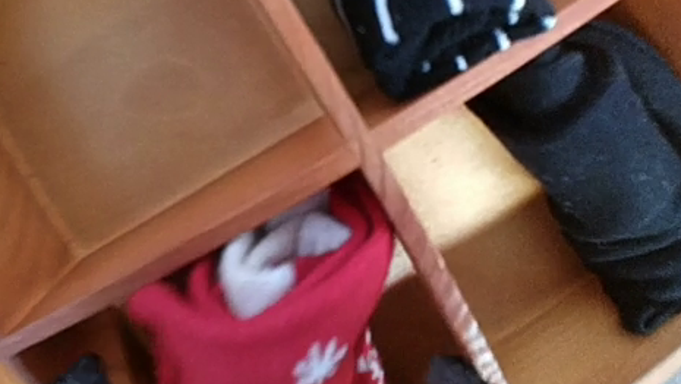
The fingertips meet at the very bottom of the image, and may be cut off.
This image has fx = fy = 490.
* **the wooden divided tray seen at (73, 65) side-to-side offset from the fingertips:** 5 centimetres left
* **vertical aim offset for the wooden divided tray, gripper frame:** 5 centimetres up
